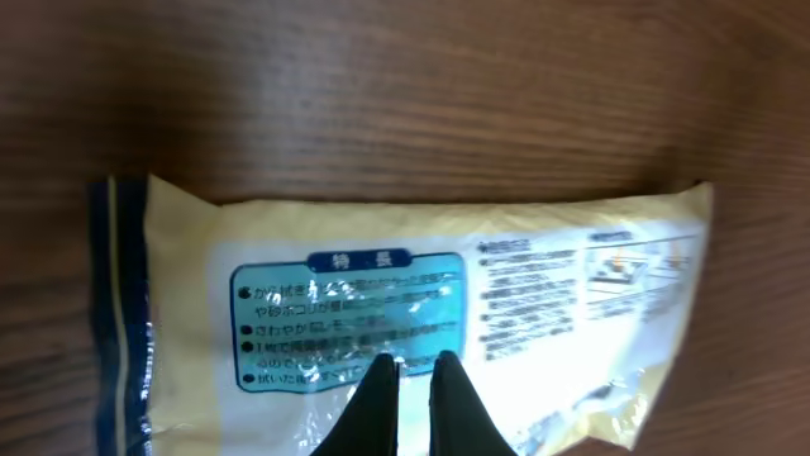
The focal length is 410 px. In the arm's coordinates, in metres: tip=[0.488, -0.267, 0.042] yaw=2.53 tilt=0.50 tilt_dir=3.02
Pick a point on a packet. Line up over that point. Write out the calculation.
Packet: at (299, 286)
Going straight down, the gripper lands at: (362, 326)
Gap right in the picture ≈ -0.016 m
Gap up in the picture ≈ 0.013 m
Picture right, in the arm's axes = (cos(yaw), sin(yaw)) = (cos(2.53), sin(2.53)) = (-0.819, 0.574)
Picture up, in the arm's axes = (-sin(yaw), cos(yaw)) = (-0.574, -0.819)
Move = gap right × picture right + gap up × picture up = -0.016 × (-0.819, 0.574) + 0.013 × (-0.574, -0.819) = (0.006, -0.020) m
Goal = tip + move = (0.488, -0.267) + (0.006, -0.020) = (0.494, -0.287) m
Distance to move = √(0.006² + (-0.020)²) = 0.021 m
Already lined up (within 0.02 m)? 0.021 ≥ 0.02, so no
